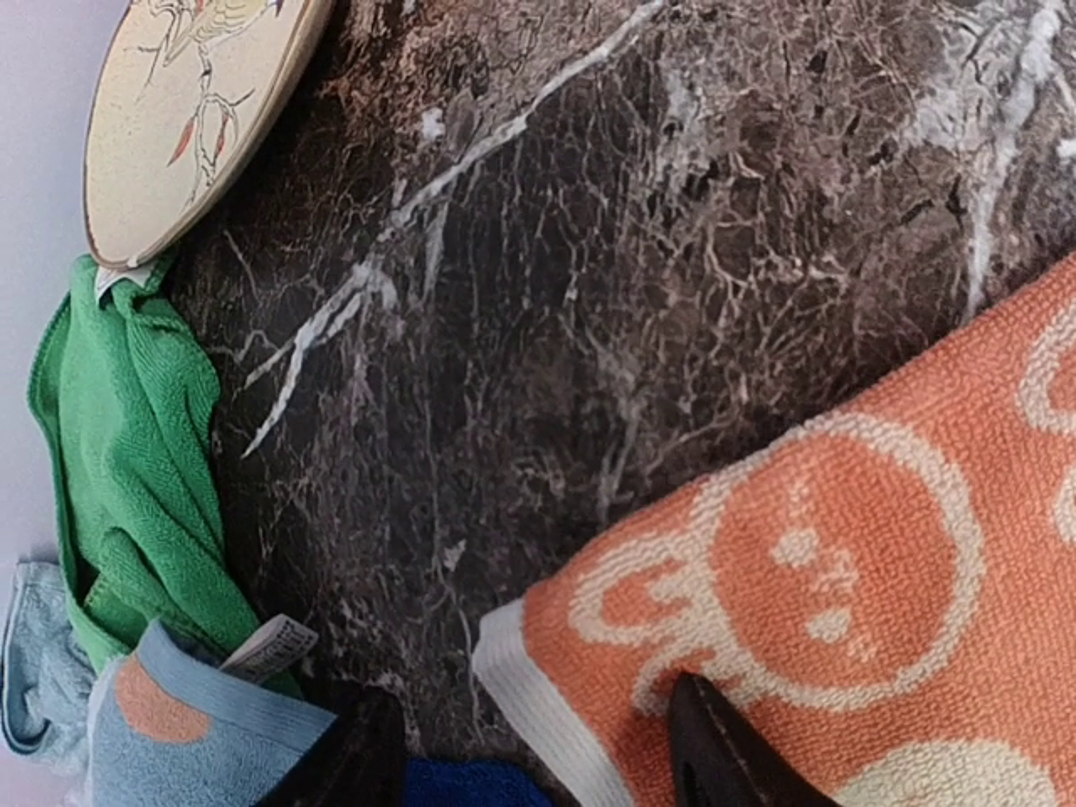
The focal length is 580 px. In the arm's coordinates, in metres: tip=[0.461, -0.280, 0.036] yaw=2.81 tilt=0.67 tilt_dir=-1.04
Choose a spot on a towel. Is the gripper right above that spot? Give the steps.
Towel: at (868, 580)
Spot straight below the gripper: (556, 695)
Offset right in the image ≈ 0.052 m
Offset up in the image ≈ 0.027 m
Image right, in the arm's axes = (cos(yaw), sin(yaw)) = (cos(2.81), sin(2.81)) = (-0.946, 0.326)
Image up, in the arm's axes = (-sin(yaw), cos(yaw)) = (-0.326, -0.946)
Move = offset right * image right + offset up * image up = 0.052 * (-0.946, 0.326) + 0.027 * (-0.326, -0.946) = (-0.058, -0.009) m
New position = tip + move = (0.461, -0.280) + (-0.058, -0.009) = (0.403, -0.289) m
Length of the move = sqrt((-0.058)^2 + (-0.009)^2) = 0.059 m
Lined up (within 0.02 m)? 0.059 >= 0.02, so no
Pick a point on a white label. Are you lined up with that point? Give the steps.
White label: at (281, 639)
Spot straight below the gripper: (556, 695)
Offset right in the image ≈ -0.086 m
Offset up in the image ≈ -0.011 m, after correcting for the viewing angle (in raw pixels, the point is above the landing spot)
Image right, in the arm's axes = (cos(yaw), sin(yaw)) = (cos(2.81), sin(2.81)) = (-0.946, 0.326)
Image up, in the arm's axes = (-sin(yaw), cos(yaw)) = (-0.326, -0.946)
Move = offset right * image right + offset up * image up = -0.086 * (-0.946, 0.326) + (-0.011) * (-0.326, -0.946) = (0.085, -0.018) m
New position = tip + move = (0.461, -0.280) + (0.085, -0.018) = (0.546, -0.298) m
Length of the move = sqrt(0.085^2 + (-0.018)^2) = 0.087 m
Lined up (within 0.02 m)? 0.087 >= 0.02, so no
